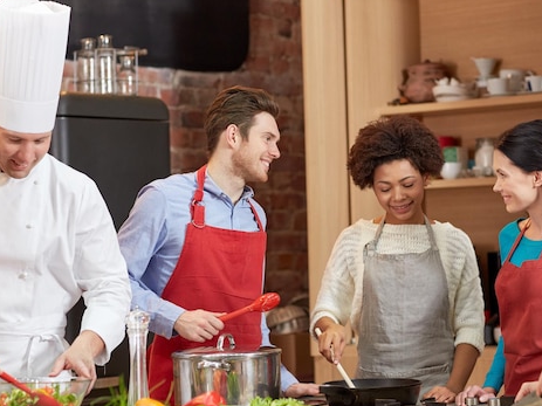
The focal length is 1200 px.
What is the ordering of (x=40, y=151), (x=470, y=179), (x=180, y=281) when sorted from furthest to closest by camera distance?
(x=470, y=179) → (x=180, y=281) → (x=40, y=151)

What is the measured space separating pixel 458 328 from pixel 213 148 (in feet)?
2.79

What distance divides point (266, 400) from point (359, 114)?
2.33 meters

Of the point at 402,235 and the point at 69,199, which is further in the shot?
the point at 402,235

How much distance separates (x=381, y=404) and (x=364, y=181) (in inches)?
38.2

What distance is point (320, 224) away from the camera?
4.66 meters

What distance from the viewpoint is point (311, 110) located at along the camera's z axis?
4.67m

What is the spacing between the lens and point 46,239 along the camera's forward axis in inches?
109

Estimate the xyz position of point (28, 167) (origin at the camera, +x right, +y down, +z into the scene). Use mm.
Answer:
(-558, -81, 2762)

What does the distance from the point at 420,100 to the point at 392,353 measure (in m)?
1.63

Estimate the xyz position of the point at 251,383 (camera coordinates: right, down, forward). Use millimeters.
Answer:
(-44, 399, 2672)

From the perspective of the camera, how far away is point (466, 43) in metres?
4.98

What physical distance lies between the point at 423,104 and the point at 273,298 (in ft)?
6.63

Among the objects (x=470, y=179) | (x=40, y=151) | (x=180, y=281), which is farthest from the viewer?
(x=470, y=179)

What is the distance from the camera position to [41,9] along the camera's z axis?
9.05 feet

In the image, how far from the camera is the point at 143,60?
5067mm

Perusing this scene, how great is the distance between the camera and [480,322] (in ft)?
11.0

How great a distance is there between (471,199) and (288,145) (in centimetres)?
104

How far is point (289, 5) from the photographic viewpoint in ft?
18.6

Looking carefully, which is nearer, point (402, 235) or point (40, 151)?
point (40, 151)

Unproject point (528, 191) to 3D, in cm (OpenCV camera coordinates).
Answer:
(68, -3, 321)

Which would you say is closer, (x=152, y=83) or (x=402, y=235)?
(x=402, y=235)

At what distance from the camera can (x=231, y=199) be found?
3366 millimetres
